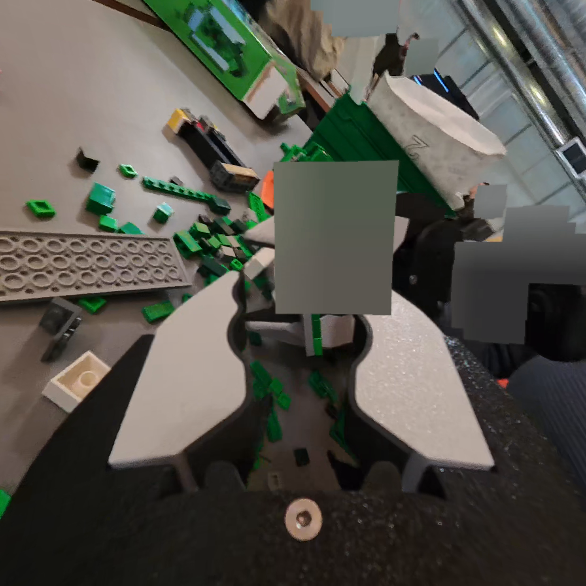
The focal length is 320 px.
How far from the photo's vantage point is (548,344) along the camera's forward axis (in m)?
0.153

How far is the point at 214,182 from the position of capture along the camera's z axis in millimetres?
279

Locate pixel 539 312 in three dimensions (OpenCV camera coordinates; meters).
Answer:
(0.124, 0.010, 0.157)

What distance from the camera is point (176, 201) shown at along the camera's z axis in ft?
0.761

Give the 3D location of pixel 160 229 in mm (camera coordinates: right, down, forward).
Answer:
(-83, -40, 202)

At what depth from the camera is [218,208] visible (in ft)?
0.833

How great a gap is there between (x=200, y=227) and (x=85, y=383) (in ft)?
0.426

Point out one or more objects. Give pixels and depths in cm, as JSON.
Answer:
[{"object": "white paper bag", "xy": [433, 132], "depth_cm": 45.6}, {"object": "green set box", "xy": [207, 21], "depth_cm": 44.1}, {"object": "table", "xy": [43, 132], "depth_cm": 18.3}, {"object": "green tiled panel", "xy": [313, 337], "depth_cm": 15.5}]

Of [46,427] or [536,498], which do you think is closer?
[536,498]

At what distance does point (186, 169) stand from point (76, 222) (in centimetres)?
12.7

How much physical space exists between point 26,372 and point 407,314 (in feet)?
0.429

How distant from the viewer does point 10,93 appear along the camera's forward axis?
0.599 feet

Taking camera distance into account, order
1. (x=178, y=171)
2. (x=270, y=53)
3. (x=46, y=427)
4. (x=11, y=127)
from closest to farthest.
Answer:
1. (x=46, y=427)
2. (x=11, y=127)
3. (x=178, y=171)
4. (x=270, y=53)

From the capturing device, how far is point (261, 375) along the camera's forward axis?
0.603ft

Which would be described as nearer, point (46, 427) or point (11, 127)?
point (46, 427)

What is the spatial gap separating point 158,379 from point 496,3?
258.36 inches

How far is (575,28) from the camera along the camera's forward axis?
346.8cm

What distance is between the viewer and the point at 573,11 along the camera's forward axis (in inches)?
132.49
